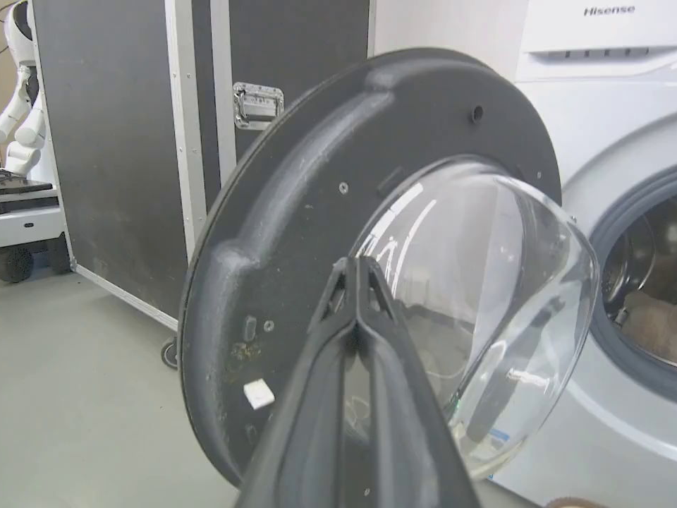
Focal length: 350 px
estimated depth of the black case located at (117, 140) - 93.2 cm.
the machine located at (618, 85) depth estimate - 39.9 cm.
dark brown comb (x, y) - Dark brown comb not found.
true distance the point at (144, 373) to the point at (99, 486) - 35.2 cm.
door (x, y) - (278, 233)
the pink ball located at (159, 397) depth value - Not visible.
